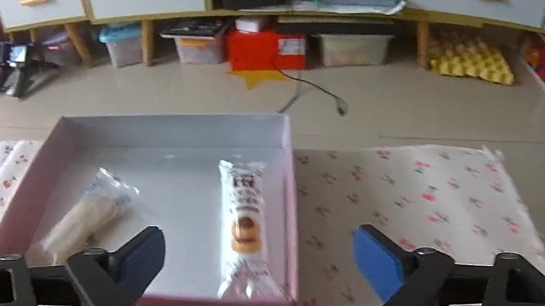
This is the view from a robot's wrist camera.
### Which half of the photo, left or right, would you crop off to keep the part of the pink box seen at (169, 158)?
right

### Which vertical edge of the frame is not the closest one to the pink box seen at (169, 158), right or left?
right

